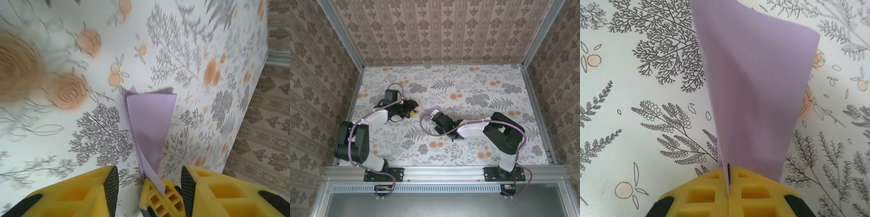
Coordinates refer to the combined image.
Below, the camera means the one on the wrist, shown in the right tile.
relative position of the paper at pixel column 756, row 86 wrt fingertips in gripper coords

1.9 cm to the right, then 3.5 cm up, then 4.3 cm forward

